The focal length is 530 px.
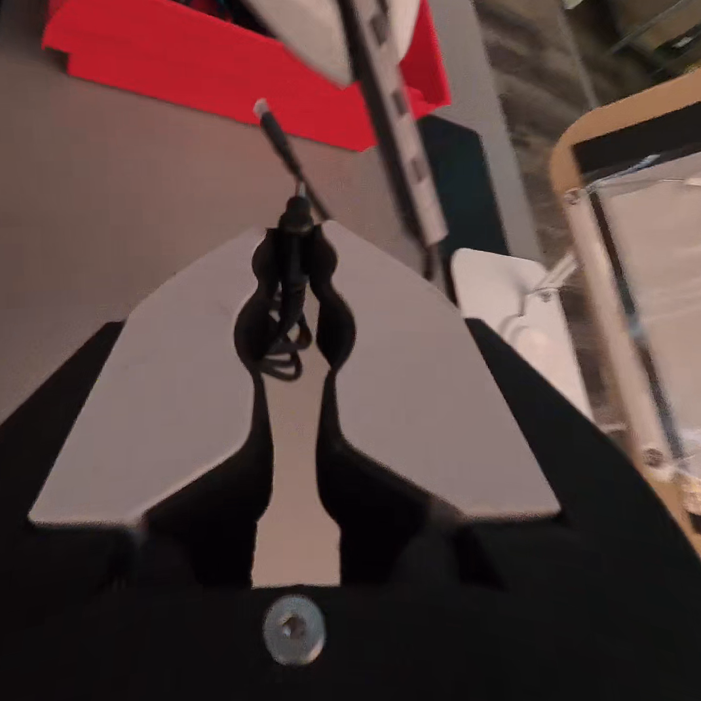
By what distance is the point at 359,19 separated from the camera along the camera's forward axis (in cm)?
13.5

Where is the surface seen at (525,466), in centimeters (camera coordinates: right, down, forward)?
(2.2, 1.4, 7.6)

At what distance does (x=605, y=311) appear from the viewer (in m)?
0.40

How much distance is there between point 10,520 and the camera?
0.210ft

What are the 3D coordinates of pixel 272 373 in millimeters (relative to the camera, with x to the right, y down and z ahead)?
(-55, 11, 354)

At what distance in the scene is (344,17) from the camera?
0.455 feet

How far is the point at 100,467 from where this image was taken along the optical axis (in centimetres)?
7.0

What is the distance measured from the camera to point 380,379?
0.09 metres

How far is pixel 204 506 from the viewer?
7.0 centimetres

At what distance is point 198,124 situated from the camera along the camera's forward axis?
38.1 centimetres

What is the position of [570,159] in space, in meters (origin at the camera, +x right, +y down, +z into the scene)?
(0.177, -0.160, 0.430)

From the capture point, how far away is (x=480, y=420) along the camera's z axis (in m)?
0.08
